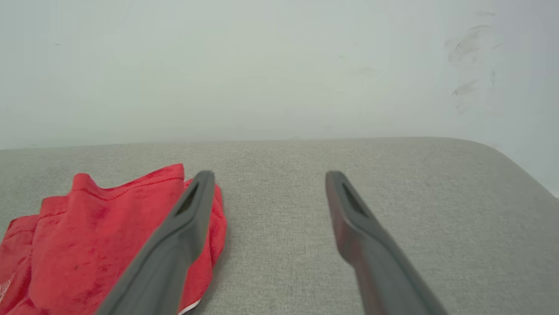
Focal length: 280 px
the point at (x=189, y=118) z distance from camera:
64.9 centimeters
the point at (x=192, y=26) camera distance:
54.5 centimeters
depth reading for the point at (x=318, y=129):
65.3 centimeters
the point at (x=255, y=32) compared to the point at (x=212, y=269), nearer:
The point at (x=212, y=269)
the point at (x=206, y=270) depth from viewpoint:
23.0 centimeters
